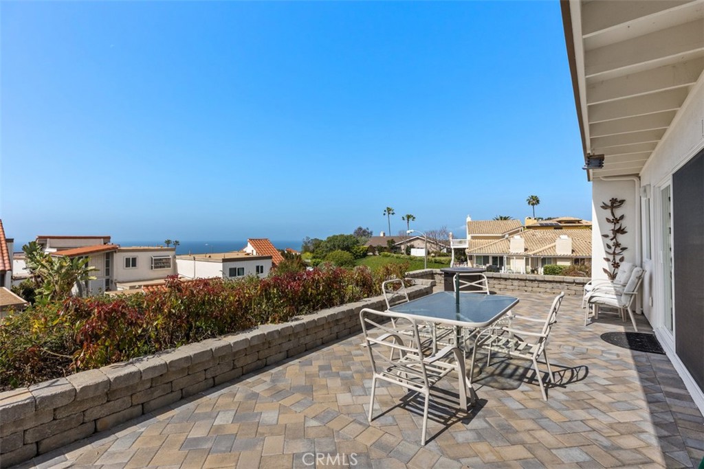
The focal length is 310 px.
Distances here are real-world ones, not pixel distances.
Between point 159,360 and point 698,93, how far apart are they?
4911 millimetres

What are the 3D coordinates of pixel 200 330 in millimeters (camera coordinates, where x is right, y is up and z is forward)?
(-1659, -1053, 3389)

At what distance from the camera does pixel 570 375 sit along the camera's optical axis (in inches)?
126

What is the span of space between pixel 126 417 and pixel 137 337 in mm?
696

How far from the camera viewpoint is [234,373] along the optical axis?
10.6 feet

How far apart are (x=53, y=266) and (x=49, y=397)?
524 centimetres

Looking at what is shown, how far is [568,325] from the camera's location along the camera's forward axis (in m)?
5.07

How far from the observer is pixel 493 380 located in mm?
3094

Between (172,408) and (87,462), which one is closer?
(87,462)

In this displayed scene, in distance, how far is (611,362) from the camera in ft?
11.6

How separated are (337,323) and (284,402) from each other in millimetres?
1903

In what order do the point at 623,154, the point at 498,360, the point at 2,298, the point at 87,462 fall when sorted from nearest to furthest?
the point at 87,462, the point at 498,360, the point at 623,154, the point at 2,298

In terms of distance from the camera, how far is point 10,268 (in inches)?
449

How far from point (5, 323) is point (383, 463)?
341 centimetres

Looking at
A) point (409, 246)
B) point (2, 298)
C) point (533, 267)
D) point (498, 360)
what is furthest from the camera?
point (409, 246)

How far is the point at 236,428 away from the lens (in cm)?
232

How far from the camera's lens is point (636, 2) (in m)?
1.81

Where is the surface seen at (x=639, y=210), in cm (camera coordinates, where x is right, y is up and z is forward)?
(563, 47, 607)

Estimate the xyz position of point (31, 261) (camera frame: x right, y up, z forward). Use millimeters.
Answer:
(-6512, -546, 6301)

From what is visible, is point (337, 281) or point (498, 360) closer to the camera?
point (498, 360)

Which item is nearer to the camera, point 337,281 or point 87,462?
point 87,462

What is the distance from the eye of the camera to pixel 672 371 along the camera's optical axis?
3.21 meters

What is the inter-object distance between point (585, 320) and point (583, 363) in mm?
2023
